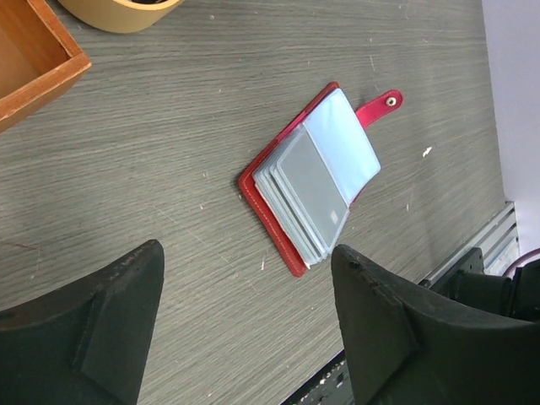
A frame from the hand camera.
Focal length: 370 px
* **camera range to the point at (450,40):** 53.8 cm.
* **the point at (440,383) distance to camera:** 6.5 cm.
* **camera depth of the point at (407,268):** 43.8 cm.
* **nearest to cam (the point at (445,204)|the point at (130,176)):** The point at (130,176).
